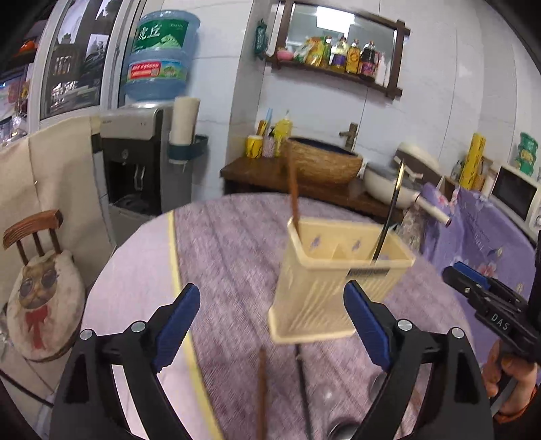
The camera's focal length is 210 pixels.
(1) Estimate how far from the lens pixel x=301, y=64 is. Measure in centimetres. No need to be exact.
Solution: About 82 cm.
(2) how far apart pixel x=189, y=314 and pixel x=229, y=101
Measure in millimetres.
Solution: About 831 mm.
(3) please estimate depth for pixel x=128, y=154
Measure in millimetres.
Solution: About 586 mm.
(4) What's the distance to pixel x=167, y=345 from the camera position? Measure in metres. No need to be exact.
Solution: About 0.07 m.
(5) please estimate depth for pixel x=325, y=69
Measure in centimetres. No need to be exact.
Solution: About 80 cm.
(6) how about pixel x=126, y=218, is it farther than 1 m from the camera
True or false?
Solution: False.
